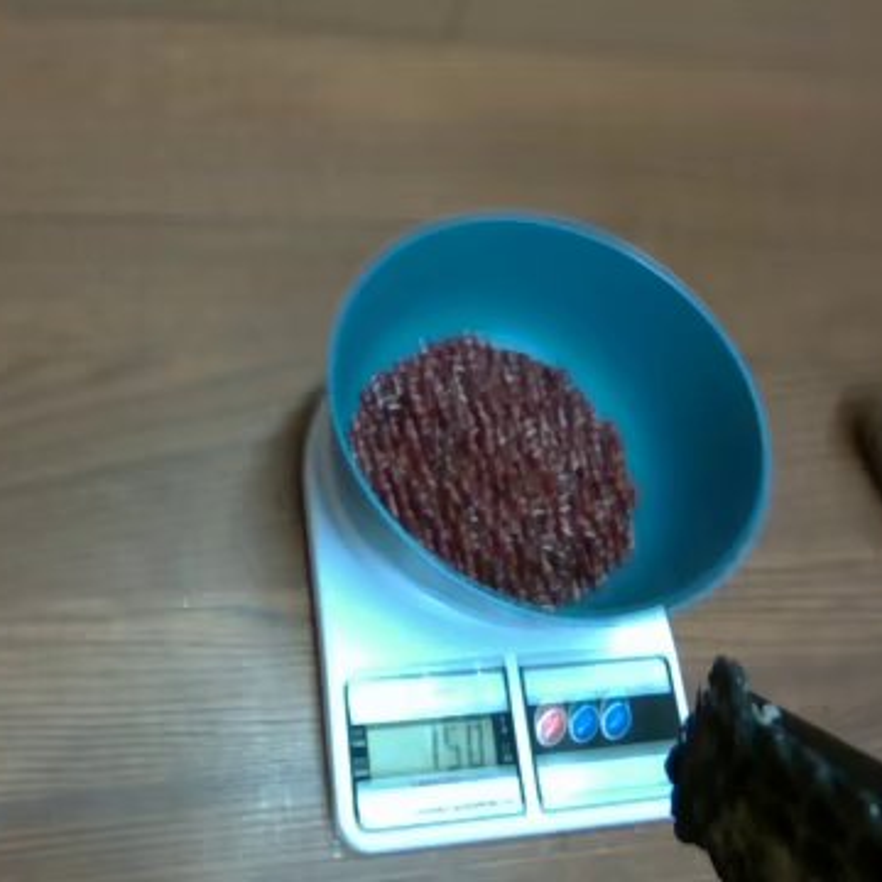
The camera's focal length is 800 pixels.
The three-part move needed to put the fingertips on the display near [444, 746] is 1.9 inches right, 6.7 inches down and 6.1 inches forward.
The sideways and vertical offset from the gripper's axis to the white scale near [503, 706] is 2.8 inches right and 6.4 inches down.
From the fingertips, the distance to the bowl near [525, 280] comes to 11.4 inches.
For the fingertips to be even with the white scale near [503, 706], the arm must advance 6.7 inches.
